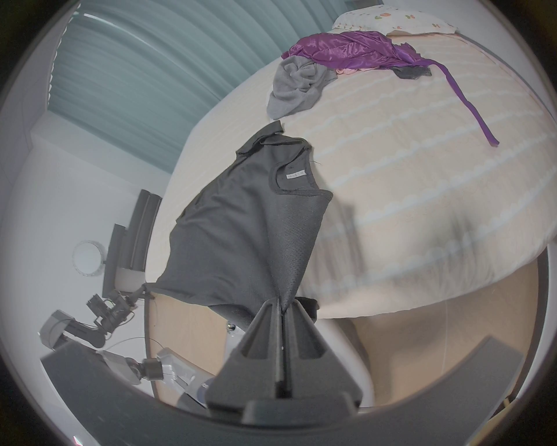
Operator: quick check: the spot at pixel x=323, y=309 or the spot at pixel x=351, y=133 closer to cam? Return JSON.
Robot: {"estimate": "spot at pixel x=323, y=309"}
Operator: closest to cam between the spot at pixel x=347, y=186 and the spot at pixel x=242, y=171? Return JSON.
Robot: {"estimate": "spot at pixel x=347, y=186"}
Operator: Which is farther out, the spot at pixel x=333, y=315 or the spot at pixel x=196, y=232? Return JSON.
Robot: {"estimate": "spot at pixel x=196, y=232"}
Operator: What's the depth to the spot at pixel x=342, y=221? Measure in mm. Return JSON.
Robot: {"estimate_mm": 212}
